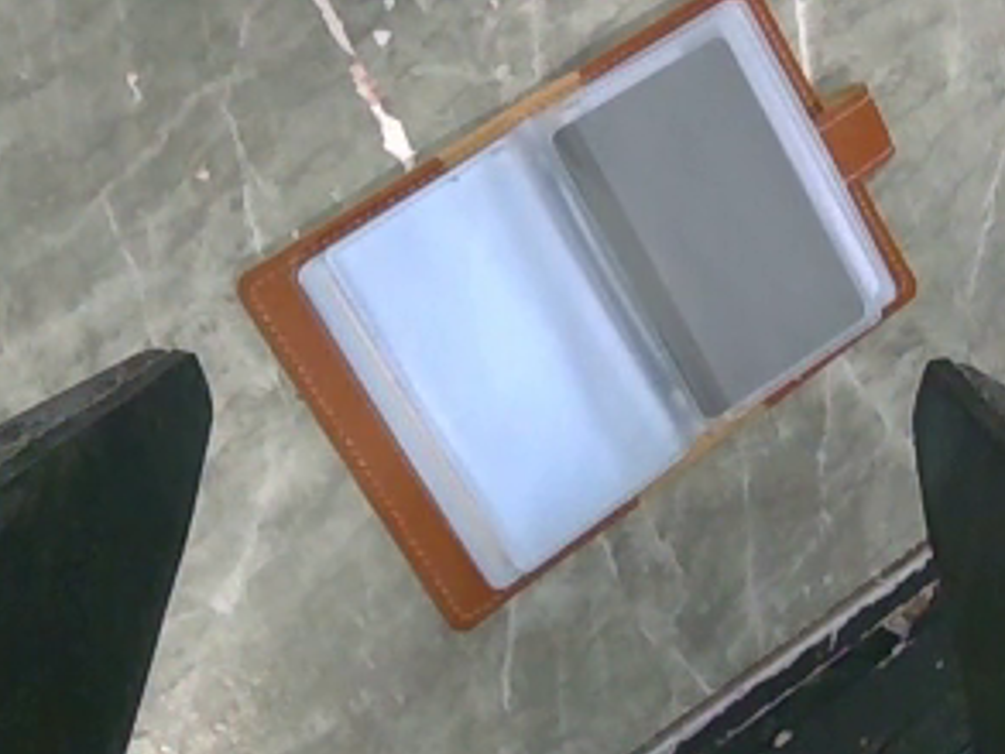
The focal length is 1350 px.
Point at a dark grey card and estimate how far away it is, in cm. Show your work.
Pixel: (701, 214)
Endpoints: (636, 88), (789, 372)
Size in pixels = sqrt((789 - 636)**2 + (372 - 88)**2) = 323 px
True size ~ 8.5 cm
Distance = focal length * true size / size in pixels = 1350 * 8.5 / 323 = 35.5 cm
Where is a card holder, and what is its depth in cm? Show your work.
Pixel: (540, 320)
Endpoints: (346, 457), (875, 114)
Size in pixels = sqrt((875 - 346)**2 + (457 - 114)**2) = 630 px
True size ~ 16.7 cm
Distance = focal length * true size / size in pixels = 1350 * 16.7 / 630 = 35.8 cm
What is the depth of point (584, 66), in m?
0.34
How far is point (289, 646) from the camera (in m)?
0.32
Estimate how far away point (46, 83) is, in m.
0.30
